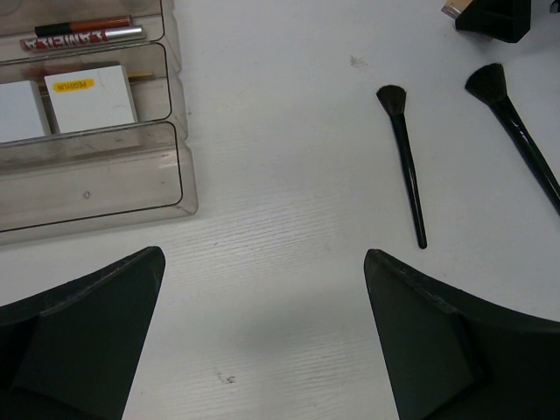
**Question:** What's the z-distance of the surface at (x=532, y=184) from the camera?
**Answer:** In this image, the depth of the surface at (x=532, y=184) is roughly 35.1 cm.

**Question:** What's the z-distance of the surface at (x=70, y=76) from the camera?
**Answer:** In this image, the depth of the surface at (x=70, y=76) is roughly 32.8 cm.

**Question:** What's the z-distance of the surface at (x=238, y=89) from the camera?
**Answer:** In this image, the depth of the surface at (x=238, y=89) is roughly 37.0 cm.

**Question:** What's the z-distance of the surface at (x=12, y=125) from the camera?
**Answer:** In this image, the depth of the surface at (x=12, y=125) is roughly 33.5 cm.

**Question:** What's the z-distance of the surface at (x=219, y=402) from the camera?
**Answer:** In this image, the depth of the surface at (x=219, y=402) is roughly 31.8 cm.

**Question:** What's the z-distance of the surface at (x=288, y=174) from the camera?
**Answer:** In this image, the depth of the surface at (x=288, y=174) is roughly 35.4 cm.

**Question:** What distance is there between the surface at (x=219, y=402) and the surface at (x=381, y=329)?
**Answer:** distance from the surface at (x=219, y=402) to the surface at (x=381, y=329) is roughly 24.9 cm

